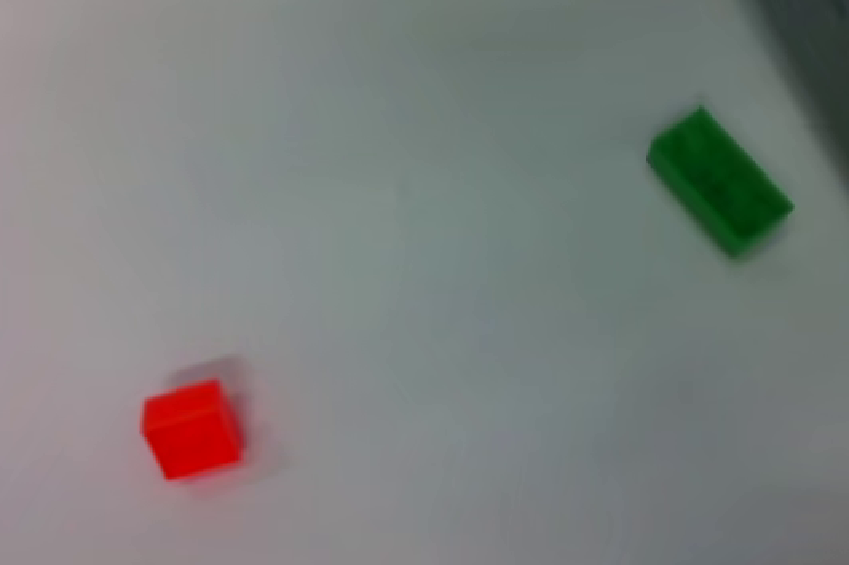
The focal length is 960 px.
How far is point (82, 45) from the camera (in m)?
0.242
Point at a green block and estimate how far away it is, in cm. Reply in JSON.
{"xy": [718, 179], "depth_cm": 22.2}
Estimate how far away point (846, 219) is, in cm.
22.0
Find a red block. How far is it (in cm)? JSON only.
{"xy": [193, 430], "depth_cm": 19.8}
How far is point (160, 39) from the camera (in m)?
0.243
